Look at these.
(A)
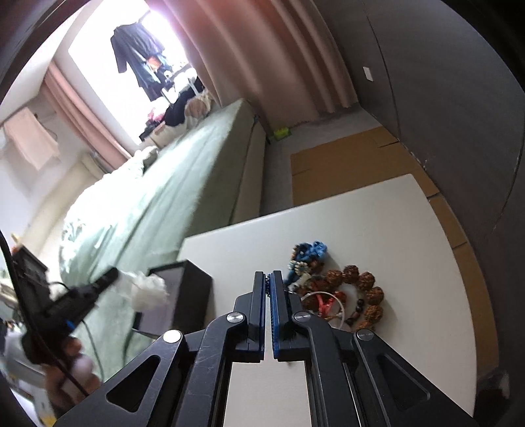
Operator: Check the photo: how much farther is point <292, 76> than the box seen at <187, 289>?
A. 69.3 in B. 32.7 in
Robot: B. 32.7 in
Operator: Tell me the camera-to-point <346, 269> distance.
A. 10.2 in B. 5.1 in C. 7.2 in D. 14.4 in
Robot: C. 7.2 in
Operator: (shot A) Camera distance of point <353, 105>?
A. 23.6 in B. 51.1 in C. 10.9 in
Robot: B. 51.1 in
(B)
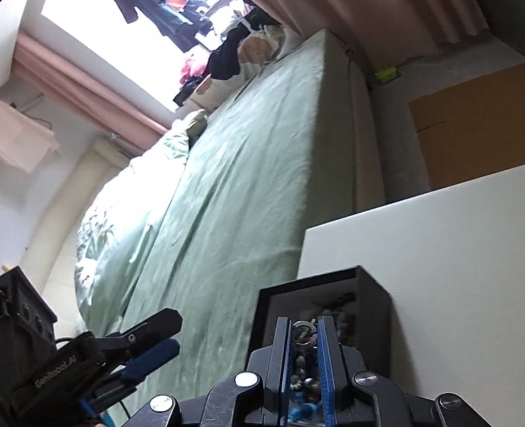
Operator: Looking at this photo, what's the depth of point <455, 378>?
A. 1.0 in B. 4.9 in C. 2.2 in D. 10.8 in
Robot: B. 4.9 in
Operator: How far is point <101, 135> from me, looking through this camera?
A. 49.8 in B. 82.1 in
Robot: B. 82.1 in
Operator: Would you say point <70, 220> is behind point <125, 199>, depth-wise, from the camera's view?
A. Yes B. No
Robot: A. Yes
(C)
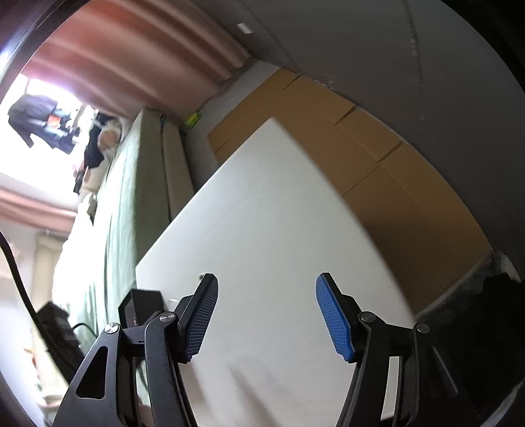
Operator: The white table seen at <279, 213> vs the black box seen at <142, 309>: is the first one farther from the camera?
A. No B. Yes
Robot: A. No
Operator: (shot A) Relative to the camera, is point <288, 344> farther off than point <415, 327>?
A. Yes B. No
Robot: B. No
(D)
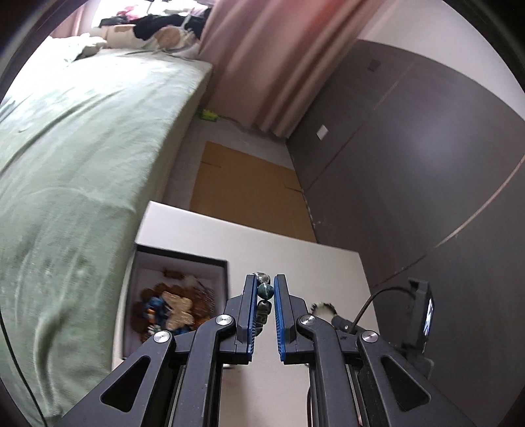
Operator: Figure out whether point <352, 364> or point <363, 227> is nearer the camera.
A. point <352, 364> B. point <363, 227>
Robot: A. point <352, 364>
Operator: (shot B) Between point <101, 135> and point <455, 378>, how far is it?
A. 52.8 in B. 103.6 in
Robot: B. 103.6 in
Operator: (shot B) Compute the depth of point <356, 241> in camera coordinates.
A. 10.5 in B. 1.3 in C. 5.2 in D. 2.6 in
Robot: A. 10.5 in
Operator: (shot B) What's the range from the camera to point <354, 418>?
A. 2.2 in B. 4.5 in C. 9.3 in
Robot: A. 2.2 in
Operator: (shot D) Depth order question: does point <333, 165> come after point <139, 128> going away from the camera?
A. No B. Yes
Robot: B. Yes
